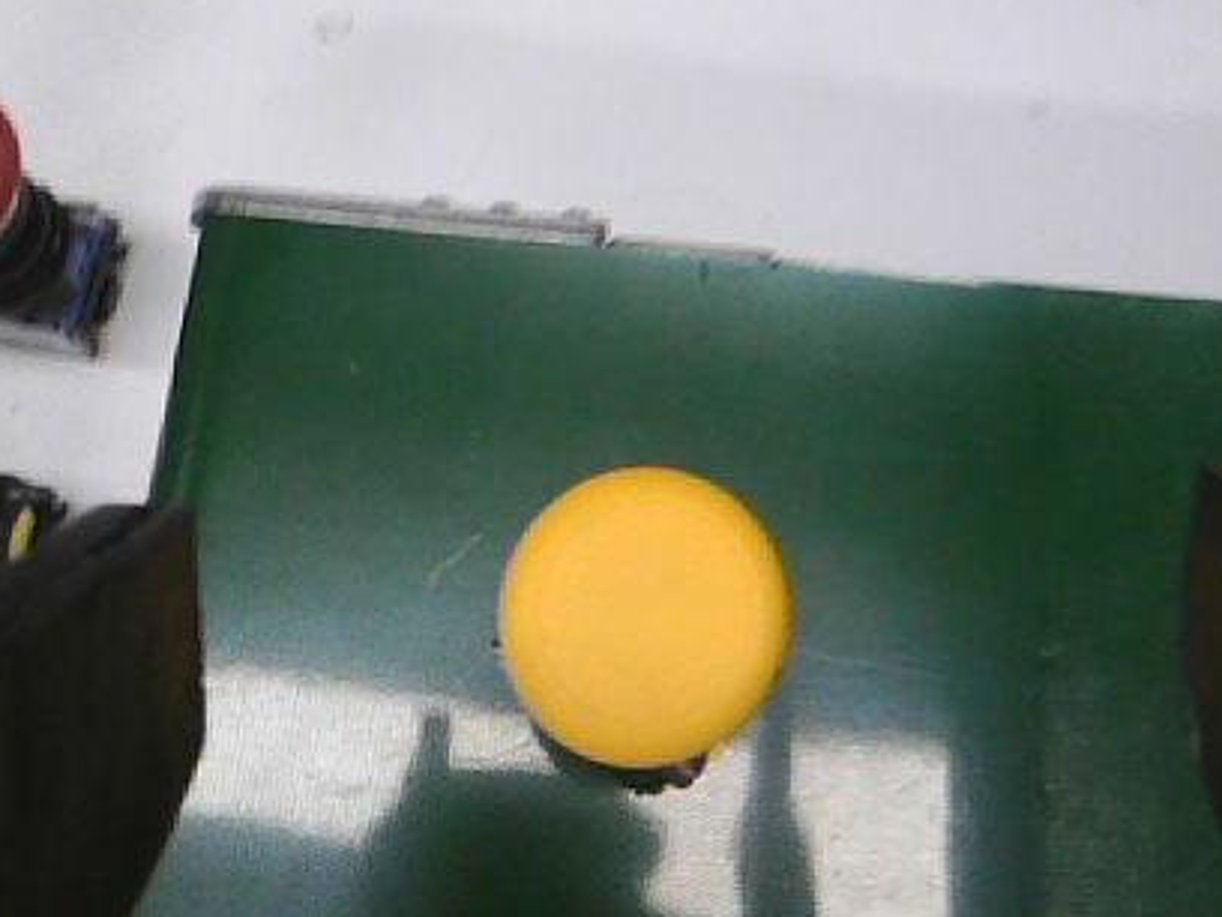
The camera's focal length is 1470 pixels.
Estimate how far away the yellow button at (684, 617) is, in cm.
19.4
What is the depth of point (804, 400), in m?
0.275
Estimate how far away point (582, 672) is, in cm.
18.8
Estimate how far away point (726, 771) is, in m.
0.254
